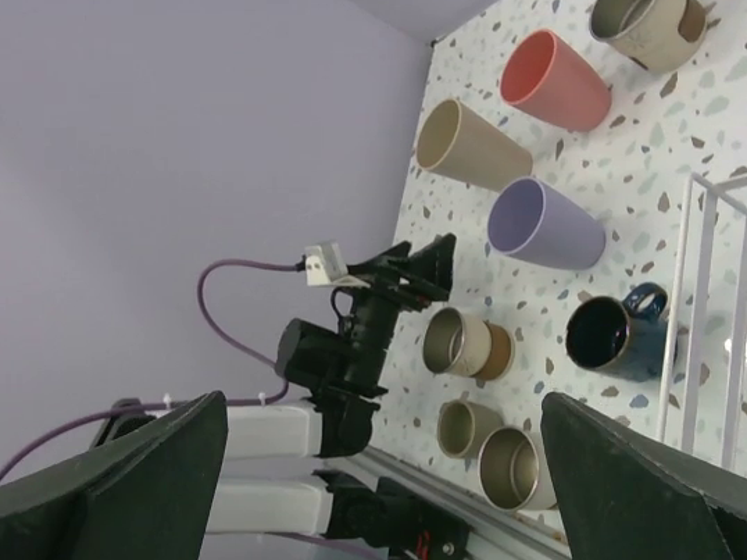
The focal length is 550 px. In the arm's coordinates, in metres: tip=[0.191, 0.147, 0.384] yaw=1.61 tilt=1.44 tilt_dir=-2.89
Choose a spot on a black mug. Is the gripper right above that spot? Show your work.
Black mug: at (610, 323)
Where the gripper would land: right of the picture
Error right in the picture ≈ -0.139 m
Error up in the picture ≈ 0.171 m
Picture right, in the arm's axes = (cos(yaw), sin(yaw)) = (cos(1.61), sin(1.61)) = (-0.039, 0.999)
Picture up, in the arm's axes = (-sin(yaw), cos(yaw)) = (-0.999, -0.039)
Move = error right * picture right + error up * picture up = -0.139 * (-0.039, 0.999) + 0.171 * (-0.999, -0.039) = (-0.165, -0.146) m
Target = tip + move = (0.191, 0.147) + (-0.165, -0.146) = (0.026, 0.001) m
Length of the move = sqrt((-0.165)^2 + (-0.146)^2) = 0.220 m
Lined up (within 0.02 m)? 0.220 >= 0.02, so no
